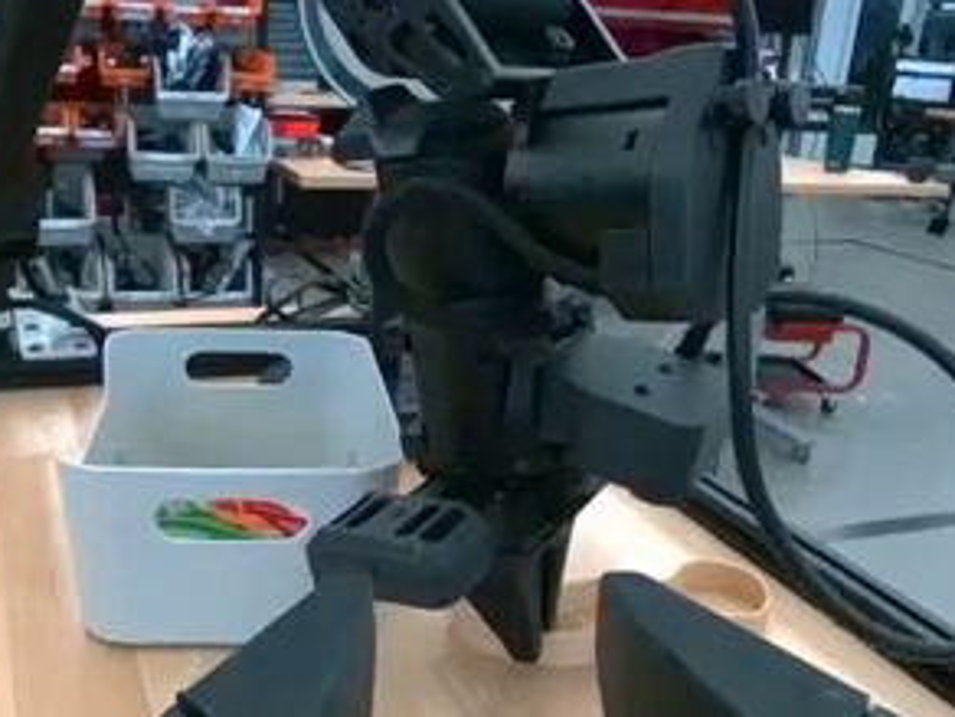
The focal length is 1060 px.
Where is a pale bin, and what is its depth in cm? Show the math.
Position in the image: (194, 476)
Edges: (60, 486), (394, 486)
Span in pixels = 394 - 60 = 334 px
Physical span ~ 12.5 cm
Depth = focal length * physical span / span in pixels = 1060 * 12.5 / 334 = 39.7 cm
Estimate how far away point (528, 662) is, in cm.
43.2
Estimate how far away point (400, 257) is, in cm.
35.7
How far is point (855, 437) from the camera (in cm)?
314.6
